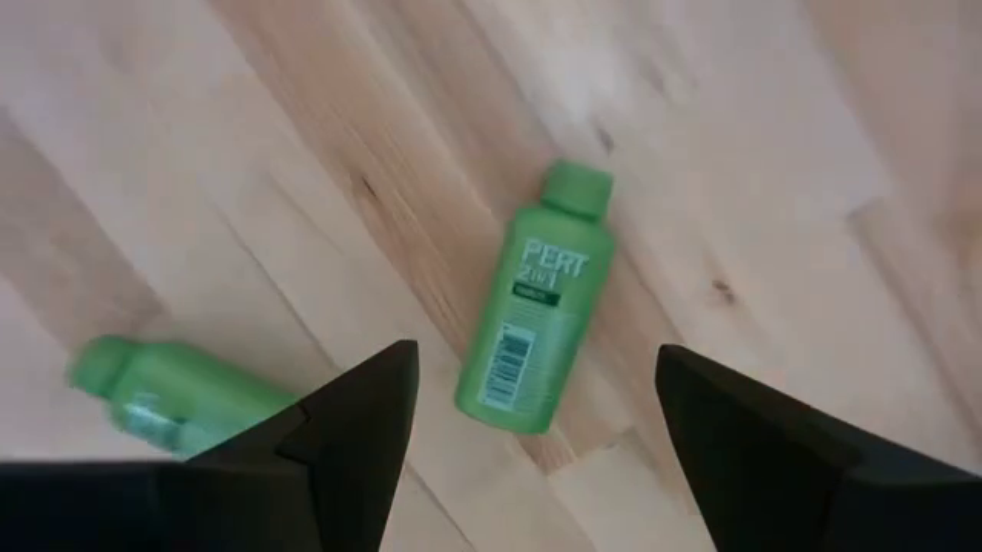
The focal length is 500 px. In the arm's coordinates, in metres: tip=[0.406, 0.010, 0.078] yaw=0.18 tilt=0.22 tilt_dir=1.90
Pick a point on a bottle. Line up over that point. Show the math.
Bottle: at (554, 261)
Spot straight below the gripper: (527, 307)
Gap right in the image ≈ 0.009 m
Gap up in the image ≈ 0.016 m
Image right, in the arm's axes = (cos(yaw), sin(yaw)) = (cos(0.18), sin(0.18)) = (0.984, 0.179)
Image up, in the arm's axes = (-sin(yaw), cos(yaw)) = (-0.179, 0.984)
Move = gap right × image right + gap up × image up = 0.009 × (0.984, 0.179) + 0.016 × (-0.179, 0.984) = (0.006, 0.017) m
Goal = tip + move = (0.406, 0.010) + (0.006, 0.017) = (0.412, 0.027) m
Distance to move = √(0.006² + 0.017²) = 0.018 m
Lined up before the move (within 0.02 m)? 0.018 < 0.02, so yes
